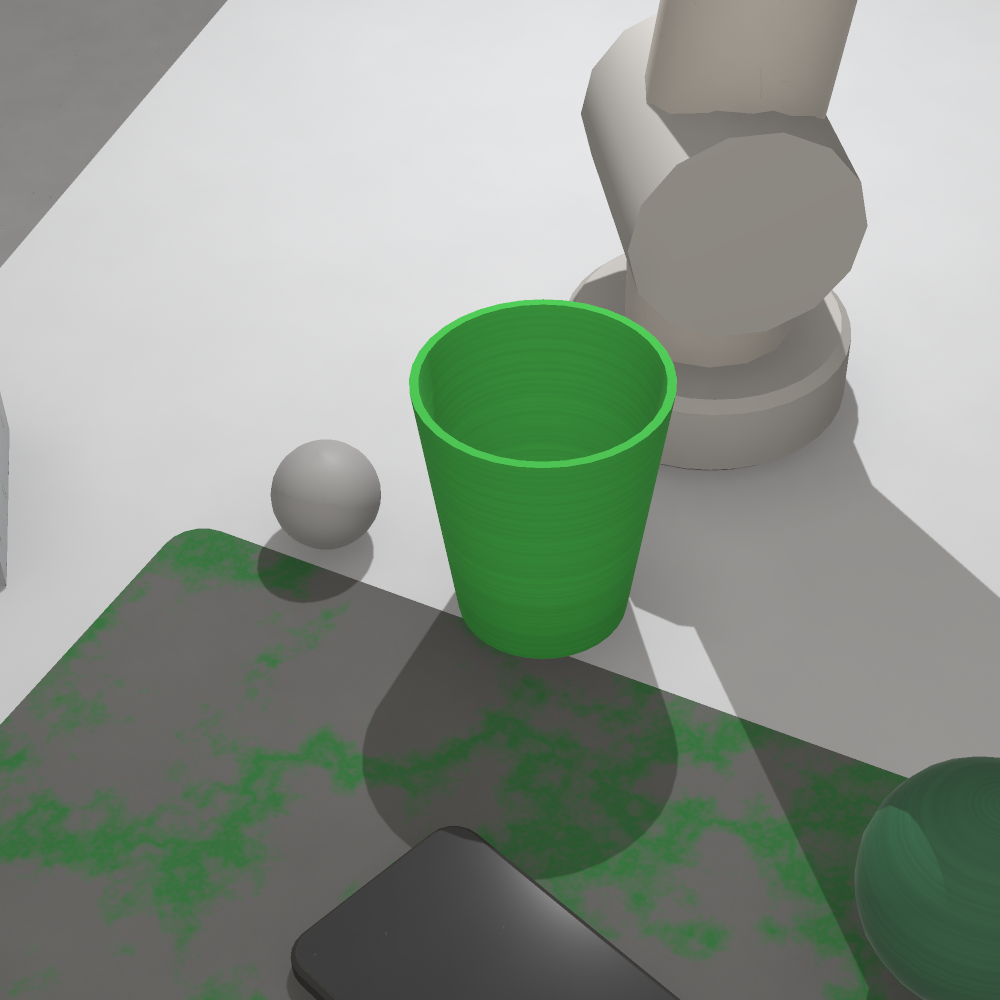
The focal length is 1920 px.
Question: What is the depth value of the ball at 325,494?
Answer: 67.7 centimetres, roughly.

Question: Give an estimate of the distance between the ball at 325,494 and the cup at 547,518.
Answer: Roughly 10.5 centimetres.

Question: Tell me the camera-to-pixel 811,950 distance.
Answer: Close to 57.3 centimetres.

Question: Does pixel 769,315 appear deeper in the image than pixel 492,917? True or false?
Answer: True

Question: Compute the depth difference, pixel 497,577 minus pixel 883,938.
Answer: That's about 10.1 centimetres.

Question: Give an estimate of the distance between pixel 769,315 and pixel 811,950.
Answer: Just about 23.4 centimetres.

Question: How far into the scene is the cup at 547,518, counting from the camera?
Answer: About 60.4 centimetres.

